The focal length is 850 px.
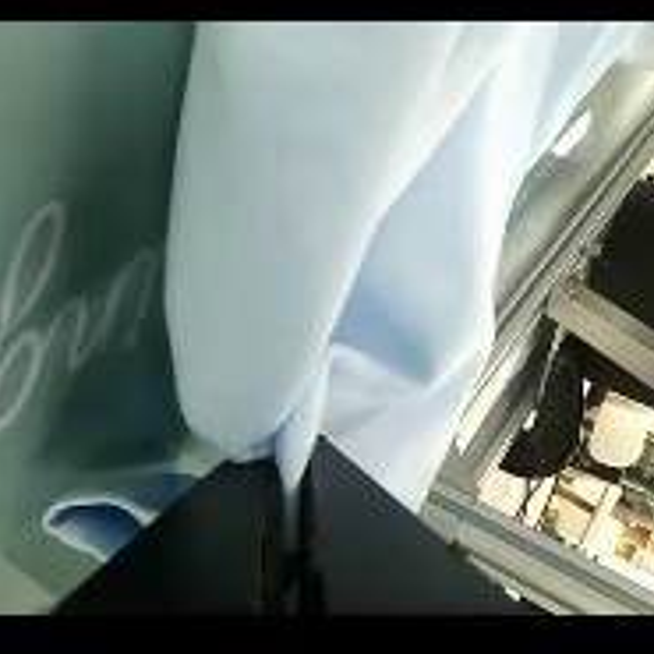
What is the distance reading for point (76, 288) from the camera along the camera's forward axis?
0.497 feet

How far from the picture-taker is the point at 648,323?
51.6 cm

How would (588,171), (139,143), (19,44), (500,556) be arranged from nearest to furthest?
(19,44) < (139,143) < (500,556) < (588,171)

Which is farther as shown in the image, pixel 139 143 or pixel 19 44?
pixel 139 143

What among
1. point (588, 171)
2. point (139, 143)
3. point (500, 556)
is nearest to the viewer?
point (139, 143)

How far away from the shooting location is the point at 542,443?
0.59m

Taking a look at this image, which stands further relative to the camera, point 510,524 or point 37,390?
point 510,524

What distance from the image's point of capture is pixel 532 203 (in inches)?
16.53

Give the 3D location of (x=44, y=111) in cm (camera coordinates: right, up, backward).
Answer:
(-4.4, 3.3, -13.0)

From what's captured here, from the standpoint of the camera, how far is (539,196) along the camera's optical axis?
1.396ft

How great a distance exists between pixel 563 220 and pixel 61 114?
0.41m

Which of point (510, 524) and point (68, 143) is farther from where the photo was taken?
point (510, 524)

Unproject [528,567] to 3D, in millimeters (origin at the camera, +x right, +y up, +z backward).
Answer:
(81, -97, -343)

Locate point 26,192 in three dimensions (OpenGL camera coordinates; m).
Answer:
(-0.048, 0.021, -0.134)

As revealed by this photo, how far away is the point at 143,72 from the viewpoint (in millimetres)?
144

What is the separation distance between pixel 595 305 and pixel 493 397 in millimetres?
94

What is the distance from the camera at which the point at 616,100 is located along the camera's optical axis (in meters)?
0.49

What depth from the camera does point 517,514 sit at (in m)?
0.90

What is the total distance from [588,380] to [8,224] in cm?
50.9

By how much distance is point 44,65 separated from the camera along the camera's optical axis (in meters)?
0.13

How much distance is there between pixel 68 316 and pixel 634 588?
0.889 ft

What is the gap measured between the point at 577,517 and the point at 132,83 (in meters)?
3.82

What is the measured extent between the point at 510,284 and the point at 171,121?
0.32 m
